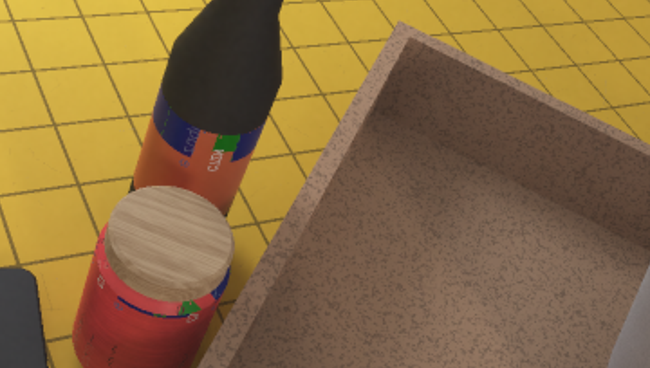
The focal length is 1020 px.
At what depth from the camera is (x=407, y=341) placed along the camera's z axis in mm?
622

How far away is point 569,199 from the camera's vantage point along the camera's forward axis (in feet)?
2.448

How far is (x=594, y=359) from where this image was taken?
663 millimetres

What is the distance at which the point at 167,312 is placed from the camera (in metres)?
0.483

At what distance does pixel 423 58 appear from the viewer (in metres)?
0.714

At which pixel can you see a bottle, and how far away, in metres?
(226,65), 0.498 metres

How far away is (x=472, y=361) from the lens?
0.629 m

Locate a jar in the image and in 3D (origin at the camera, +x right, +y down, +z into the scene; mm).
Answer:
[152,289], at (-80, 49, 474)

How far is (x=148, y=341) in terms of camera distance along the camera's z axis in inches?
19.63

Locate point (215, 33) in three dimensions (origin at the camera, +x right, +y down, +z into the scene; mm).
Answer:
(-53, -74, 494)

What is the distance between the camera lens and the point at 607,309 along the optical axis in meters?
0.697
